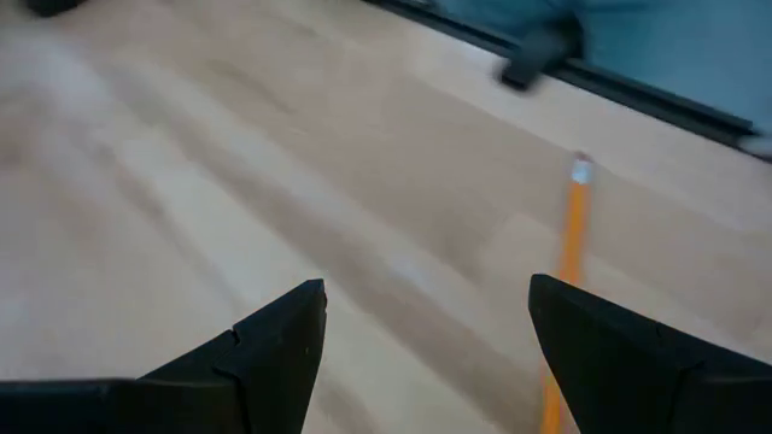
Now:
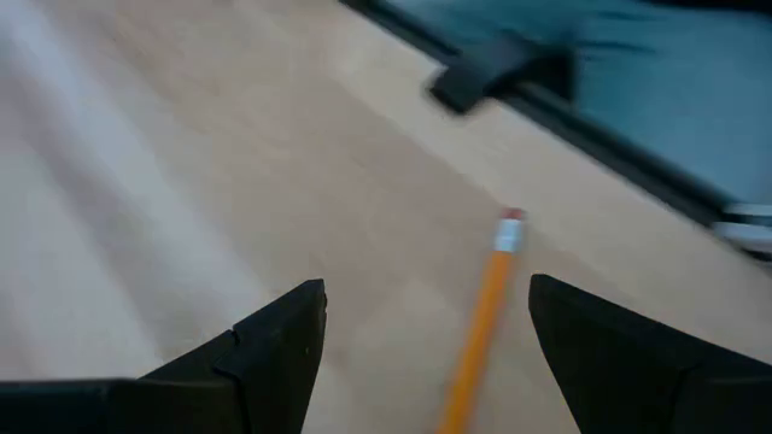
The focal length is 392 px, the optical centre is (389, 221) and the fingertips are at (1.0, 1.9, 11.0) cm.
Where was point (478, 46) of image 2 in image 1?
[529, 39]
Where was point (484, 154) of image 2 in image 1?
[549, 117]
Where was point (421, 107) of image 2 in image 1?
[493, 90]
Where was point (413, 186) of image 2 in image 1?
[499, 147]
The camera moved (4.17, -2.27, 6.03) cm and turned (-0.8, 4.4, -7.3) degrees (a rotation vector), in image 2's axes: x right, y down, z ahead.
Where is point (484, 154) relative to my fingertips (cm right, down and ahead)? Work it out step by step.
Same point in image 1: (549, 117)
Lens distortion: small
Corrected for the turn = (549, 117) rotated by (0.8, -4.4, 7.3) degrees = (527, 133)
Shift in x = 527 - 484 = 43 px
Pixels from centre = 527 - 389 = 138 px
Depth = (focal length * move right - pixels from centre * move ahead) / shift = (392 * 4.17 - 138 * 6.03) / 43 = (1634.64 - 832.14) / 43 = 802.5 / 43 = 18.7 cm
Right of the camera = (x - centre x) * depth / focal length = (484 - 389) * 18.7 / 392 = 4.5 cm
Down from the camera = (y - centre y) * depth / focal length = (154 - 221) * 18.7 / 392 = -3.2 cm
Offset = (right, down, depth) - fingertips = (4.5, -3.2, 18.7) - (1.0, 1.9, 11.0) = (3.5, -5.1, 7.7) cm
Between the fingers? no
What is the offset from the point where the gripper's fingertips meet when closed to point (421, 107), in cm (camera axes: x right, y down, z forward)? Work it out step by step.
Same point in image 1: (493, 90)
Lens distortion: small
Corrected for the turn = (493, 90) rotated by (0.8, -4.4, 7.3) degrees = (478, 99)
Shift in x = 478 - 421 = 57 px
Pixels from centre = 478 - 389 = 89 px
Depth = (focal length * move right - pixels from centre * move ahead) / shift = (392 * 4.17 - 89 * 6.03) / 57 = (1634.64 - 536.67) / 57 = 1097.97 / 57 = 19.3 cm
Right of the camera = (x - centre x) * depth / focal length = (421 - 389) * 19.3 / 392 = 1.6 cm
Down from the camera = (y - centre y) * depth / focal length = (107 - 221) * 19.3 / 392 = -5.6 cm
Offset = (right, down, depth) - fingertips = (1.6, -5.6, 19.3) - (1.0, 1.9, 11.0) = (0.6, -7.5, 8.3) cm
Between the fingers? no
